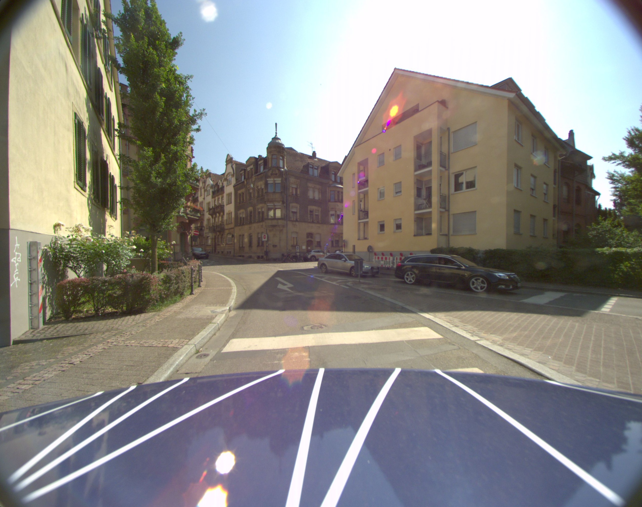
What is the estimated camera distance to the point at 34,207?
13.6ft

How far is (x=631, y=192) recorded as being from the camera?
16.7 m

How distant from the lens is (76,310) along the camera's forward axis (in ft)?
14.7

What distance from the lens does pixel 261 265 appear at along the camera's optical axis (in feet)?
76.5

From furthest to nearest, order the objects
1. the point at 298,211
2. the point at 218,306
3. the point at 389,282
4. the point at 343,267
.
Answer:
the point at 298,211, the point at 343,267, the point at 389,282, the point at 218,306

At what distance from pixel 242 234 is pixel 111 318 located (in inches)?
1265

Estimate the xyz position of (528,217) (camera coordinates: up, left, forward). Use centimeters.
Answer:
(251, -1362, 1488)

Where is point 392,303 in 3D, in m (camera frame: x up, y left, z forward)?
(-1.46, -2.18, 6.96)

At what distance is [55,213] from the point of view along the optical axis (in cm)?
490

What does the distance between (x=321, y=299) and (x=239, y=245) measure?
31.6 metres

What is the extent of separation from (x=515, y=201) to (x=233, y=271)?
19071 mm

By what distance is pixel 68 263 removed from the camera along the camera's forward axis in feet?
15.9

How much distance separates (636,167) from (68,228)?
26092 mm

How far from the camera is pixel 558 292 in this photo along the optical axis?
9045 millimetres

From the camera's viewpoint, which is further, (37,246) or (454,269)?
(454,269)

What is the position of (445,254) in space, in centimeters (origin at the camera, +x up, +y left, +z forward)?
(9, -738, 1348)

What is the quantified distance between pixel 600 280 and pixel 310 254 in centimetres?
2326

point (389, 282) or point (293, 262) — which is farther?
point (293, 262)

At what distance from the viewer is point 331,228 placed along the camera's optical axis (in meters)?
34.7

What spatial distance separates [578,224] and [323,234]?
27378 millimetres

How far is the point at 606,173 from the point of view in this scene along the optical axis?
1571 cm

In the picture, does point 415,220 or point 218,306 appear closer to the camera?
point 218,306

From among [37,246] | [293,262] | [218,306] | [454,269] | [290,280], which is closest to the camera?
[37,246]
